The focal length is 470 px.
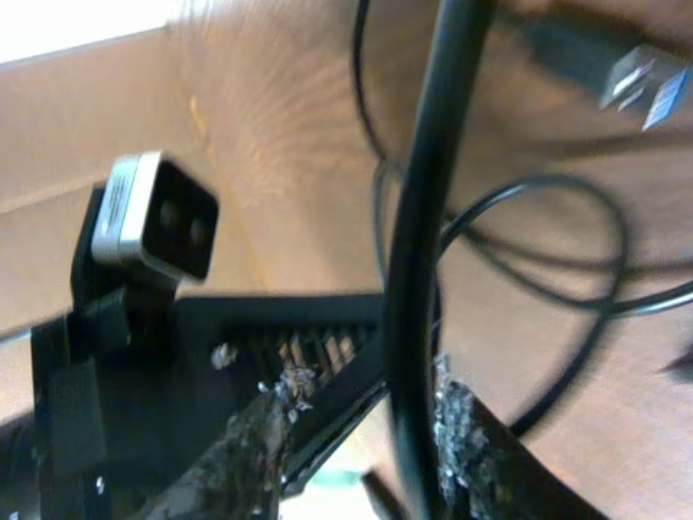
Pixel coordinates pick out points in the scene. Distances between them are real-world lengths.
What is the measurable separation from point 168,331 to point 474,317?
13.4 centimetres

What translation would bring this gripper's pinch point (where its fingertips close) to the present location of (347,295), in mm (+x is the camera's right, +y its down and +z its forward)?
(0, -23, 53)

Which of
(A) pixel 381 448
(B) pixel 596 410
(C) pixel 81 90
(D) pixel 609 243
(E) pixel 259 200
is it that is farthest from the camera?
(C) pixel 81 90

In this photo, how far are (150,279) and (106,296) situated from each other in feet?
0.075

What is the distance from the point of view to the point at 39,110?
77.2cm

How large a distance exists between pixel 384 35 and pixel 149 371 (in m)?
0.156

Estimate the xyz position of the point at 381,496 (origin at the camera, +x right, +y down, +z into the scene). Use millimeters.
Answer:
(45, 298, 589)

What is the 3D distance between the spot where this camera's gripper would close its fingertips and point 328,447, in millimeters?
47

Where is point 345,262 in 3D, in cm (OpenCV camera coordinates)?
(0.0, 0.2, 36.9)

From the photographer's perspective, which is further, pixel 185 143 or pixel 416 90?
pixel 185 143

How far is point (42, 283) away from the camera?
2.625 ft

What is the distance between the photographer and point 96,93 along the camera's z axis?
0.799 meters

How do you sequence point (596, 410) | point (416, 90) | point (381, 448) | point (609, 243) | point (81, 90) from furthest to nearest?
point (81, 90)
point (381, 448)
point (416, 90)
point (596, 410)
point (609, 243)

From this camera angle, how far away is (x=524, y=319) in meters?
0.180

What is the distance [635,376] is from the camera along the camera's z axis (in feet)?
0.456

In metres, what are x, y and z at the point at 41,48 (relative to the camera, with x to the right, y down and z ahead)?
(-0.500, -0.347, 0.761)

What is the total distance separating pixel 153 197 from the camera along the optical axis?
0.546 ft

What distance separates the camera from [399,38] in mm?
184

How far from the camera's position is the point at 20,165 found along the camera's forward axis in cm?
77.1

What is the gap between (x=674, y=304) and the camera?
0.117 metres

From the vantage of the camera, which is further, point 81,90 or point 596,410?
point 81,90

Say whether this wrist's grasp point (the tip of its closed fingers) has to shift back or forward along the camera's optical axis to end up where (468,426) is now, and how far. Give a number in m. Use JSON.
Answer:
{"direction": "back", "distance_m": 0.020}

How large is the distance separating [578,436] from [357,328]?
10.1 cm

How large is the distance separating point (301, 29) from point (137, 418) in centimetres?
23.1

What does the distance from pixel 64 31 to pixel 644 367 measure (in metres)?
0.908

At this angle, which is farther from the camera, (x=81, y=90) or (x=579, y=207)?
(x=81, y=90)

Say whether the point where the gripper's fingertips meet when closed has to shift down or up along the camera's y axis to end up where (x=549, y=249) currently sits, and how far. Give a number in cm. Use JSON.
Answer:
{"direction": "up", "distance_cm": 3.8}
